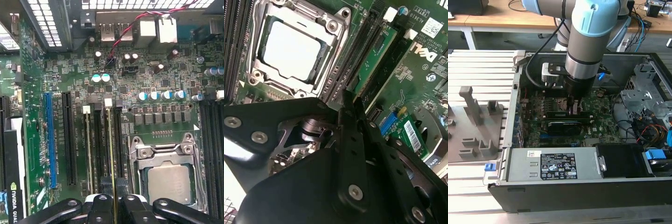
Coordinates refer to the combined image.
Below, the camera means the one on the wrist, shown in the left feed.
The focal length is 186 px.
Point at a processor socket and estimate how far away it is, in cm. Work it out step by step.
Position in the image: (169, 182)
Edges: (148, 183), (190, 182)
Size in pixels = √((190 - 148)² + (183 - 182)²) = 42 px
True size ≈ 4.4 cm
Depth = focal length · true size / size in pixels = 186 · 4.4 / 42 = 19.5 cm
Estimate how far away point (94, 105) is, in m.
0.171
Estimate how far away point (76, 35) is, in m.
0.183
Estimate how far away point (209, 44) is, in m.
0.202
